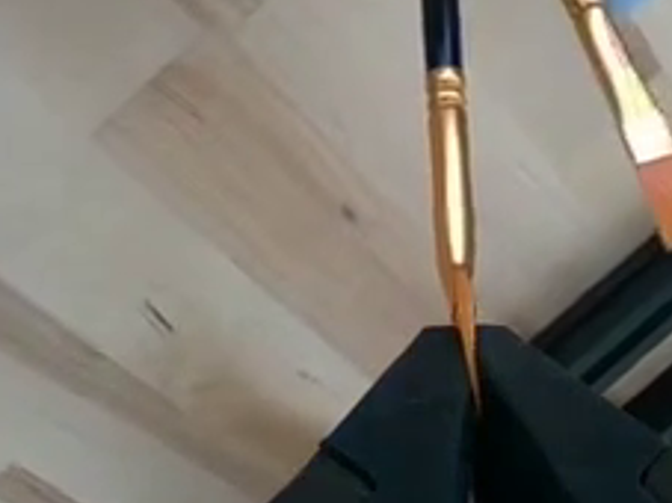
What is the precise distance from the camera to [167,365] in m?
0.289

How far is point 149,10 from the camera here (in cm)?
23.9

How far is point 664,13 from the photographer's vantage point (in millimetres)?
277

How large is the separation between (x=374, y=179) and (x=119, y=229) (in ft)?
0.236

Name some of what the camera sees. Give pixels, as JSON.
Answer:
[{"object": "copper ferrule", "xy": [460, 264]}]

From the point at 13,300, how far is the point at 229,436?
0.081m

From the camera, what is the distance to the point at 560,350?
31.5 cm

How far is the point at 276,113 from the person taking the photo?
26.0 centimetres

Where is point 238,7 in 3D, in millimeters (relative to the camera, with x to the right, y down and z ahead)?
(-24, -62, 244)

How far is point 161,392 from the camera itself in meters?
0.292

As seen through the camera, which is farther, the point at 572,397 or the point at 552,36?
the point at 552,36

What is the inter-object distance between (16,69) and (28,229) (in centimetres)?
4.3

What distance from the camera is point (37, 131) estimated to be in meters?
0.246

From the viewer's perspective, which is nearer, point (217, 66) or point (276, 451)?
point (217, 66)

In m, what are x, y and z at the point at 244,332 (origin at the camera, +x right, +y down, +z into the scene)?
(-0.027, 0.024, 0.291)

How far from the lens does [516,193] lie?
29.4 cm

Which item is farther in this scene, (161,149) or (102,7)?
(161,149)

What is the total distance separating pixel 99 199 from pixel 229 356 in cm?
6.5
